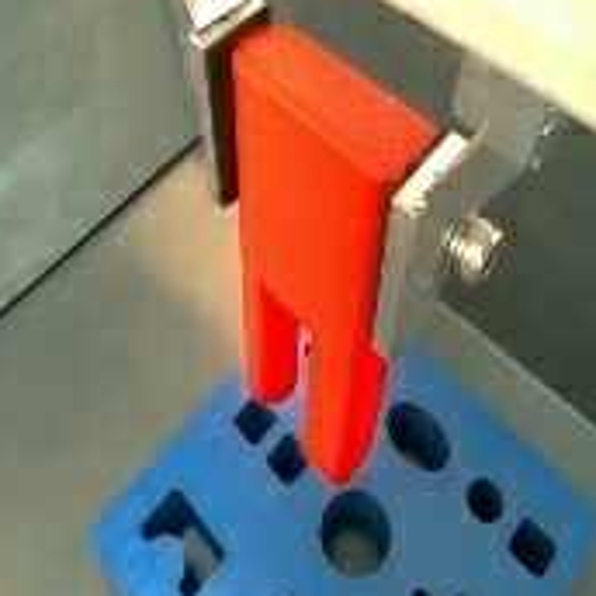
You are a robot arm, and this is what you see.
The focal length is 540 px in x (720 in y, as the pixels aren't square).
How far from the camera would you say point x=19, y=379 is in cm?
44.5 centimetres.

Estimate the distance between the camera and point x=129, y=119. I need it in cm.
54.8 centimetres.

I need to know: is point x=382, y=265 nearer the camera than point x=202, y=317 is?
Yes.

